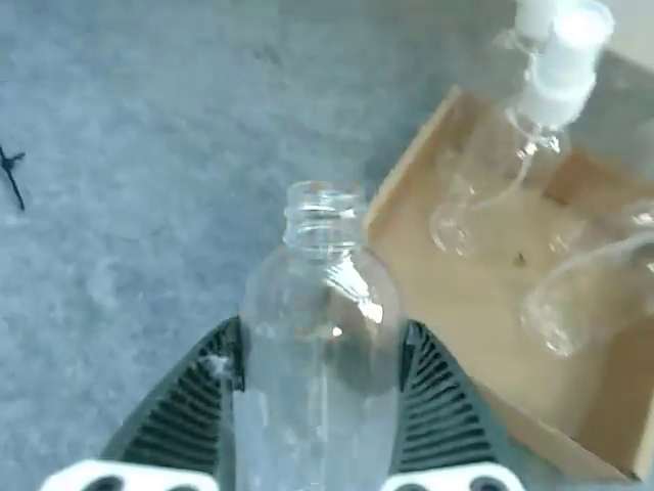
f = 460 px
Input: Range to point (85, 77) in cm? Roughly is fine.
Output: 30
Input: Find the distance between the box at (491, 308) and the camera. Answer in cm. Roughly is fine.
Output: 25
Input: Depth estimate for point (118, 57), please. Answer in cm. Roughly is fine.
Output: 31
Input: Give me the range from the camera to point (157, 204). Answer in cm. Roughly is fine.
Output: 26
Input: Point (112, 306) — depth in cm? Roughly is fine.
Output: 23
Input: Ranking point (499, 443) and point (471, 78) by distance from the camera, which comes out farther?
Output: point (471, 78)
